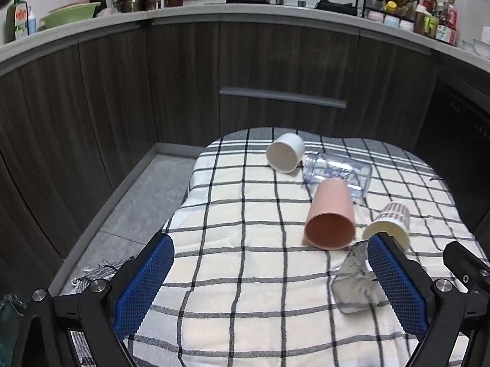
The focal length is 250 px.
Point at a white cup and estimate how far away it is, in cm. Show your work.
Location: (285, 152)
Opposite edges: (274, 169), (297, 135)
Apparent size = sqrt((297 - 274)^2 + (169 - 135)^2) = 41 px
Physical size: about 8.5 cm
Distance from the camera = focal length * physical size / apparent size = 250 * 8.5 / 41 = 51.8 cm
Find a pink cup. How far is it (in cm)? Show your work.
Location: (329, 225)
Opposite edges: (308, 213), (354, 213)
Apparent size = 354 - 308 = 46 px
Physical size: about 6.6 cm
Distance from the camera = focal length * physical size / apparent size = 250 * 6.6 / 46 = 35.9 cm
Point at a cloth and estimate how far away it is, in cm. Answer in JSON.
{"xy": [243, 319], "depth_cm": 25.2}
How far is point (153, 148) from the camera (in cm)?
130.2
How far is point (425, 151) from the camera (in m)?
1.015
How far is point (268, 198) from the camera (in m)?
0.441
